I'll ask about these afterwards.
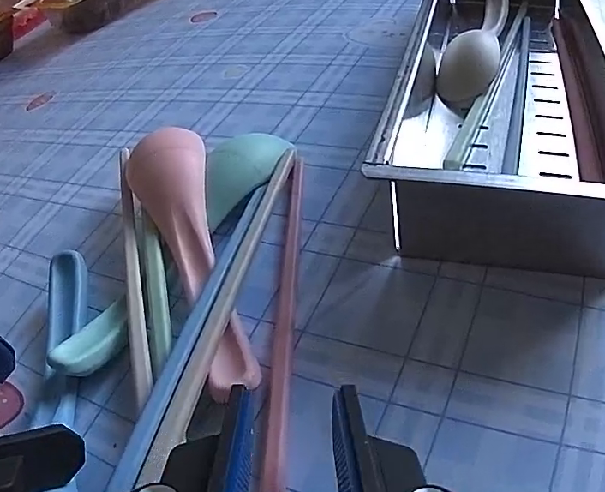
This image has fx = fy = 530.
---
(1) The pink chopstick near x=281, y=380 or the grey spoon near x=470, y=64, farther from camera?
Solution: The grey spoon.
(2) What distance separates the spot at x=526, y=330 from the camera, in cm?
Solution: 15.4 cm.
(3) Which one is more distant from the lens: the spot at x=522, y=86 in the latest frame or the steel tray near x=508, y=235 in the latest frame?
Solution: The spot at x=522, y=86 in the latest frame.
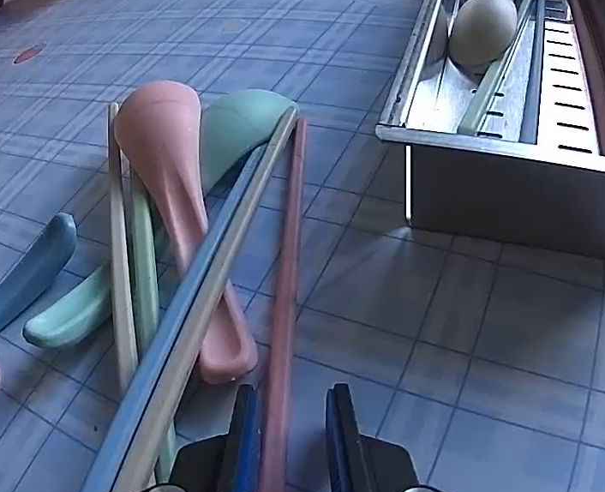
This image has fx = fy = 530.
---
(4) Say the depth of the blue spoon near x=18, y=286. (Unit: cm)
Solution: 16.8 cm.
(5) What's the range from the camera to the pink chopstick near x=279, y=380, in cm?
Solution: 14.0 cm.
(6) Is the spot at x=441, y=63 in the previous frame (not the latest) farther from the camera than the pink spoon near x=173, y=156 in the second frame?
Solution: Yes.
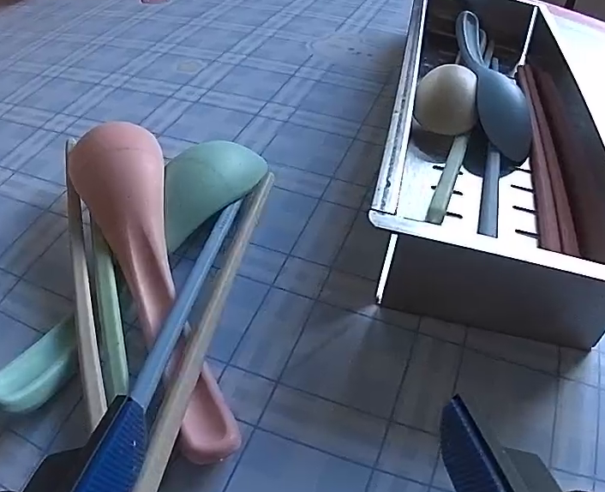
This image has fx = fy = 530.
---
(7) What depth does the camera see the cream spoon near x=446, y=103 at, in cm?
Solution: 24.7 cm.
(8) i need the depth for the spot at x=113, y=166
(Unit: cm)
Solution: 17.8 cm.
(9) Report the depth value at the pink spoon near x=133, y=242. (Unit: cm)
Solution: 16.7 cm.
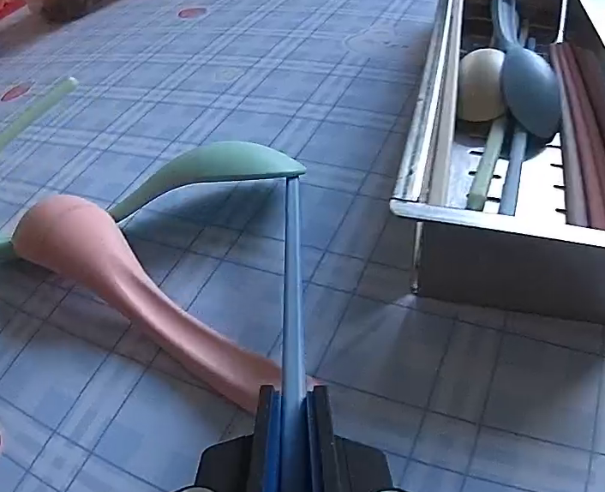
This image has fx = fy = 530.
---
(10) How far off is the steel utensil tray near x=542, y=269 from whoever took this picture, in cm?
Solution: 14.7 cm.
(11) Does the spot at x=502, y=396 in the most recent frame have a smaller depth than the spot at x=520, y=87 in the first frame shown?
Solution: Yes.
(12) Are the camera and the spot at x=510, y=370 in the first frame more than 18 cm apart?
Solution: No.
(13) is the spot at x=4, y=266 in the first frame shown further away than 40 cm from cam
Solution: No.
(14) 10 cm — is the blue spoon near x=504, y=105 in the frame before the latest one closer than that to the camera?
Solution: No.
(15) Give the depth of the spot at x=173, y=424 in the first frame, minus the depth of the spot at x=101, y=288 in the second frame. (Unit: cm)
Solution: -2.6 cm.
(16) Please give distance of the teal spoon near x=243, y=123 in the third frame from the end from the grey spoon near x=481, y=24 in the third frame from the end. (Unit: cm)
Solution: 12.8 cm.
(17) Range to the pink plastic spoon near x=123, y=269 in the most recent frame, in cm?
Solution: 17.3 cm.
